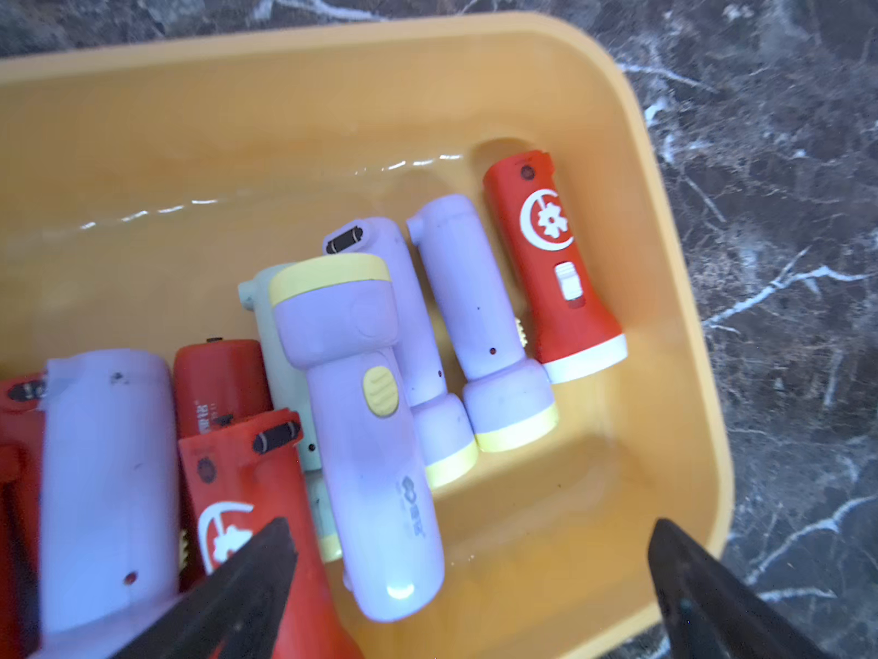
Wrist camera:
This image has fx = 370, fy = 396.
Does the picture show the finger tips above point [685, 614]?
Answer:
Yes.
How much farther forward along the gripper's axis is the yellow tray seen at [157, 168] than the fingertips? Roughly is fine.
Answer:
11cm forward.
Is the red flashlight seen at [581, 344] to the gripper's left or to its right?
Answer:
Right, judging by the image.
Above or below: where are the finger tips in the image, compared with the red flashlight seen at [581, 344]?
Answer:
In the image, the finger tips are below the red flashlight seen at [581, 344].
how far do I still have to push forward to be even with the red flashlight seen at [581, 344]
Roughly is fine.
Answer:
The red flashlight seen at [581, 344]: 10cm.
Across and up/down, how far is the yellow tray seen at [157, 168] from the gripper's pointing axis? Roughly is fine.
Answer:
It's 14cm left and 7cm up.
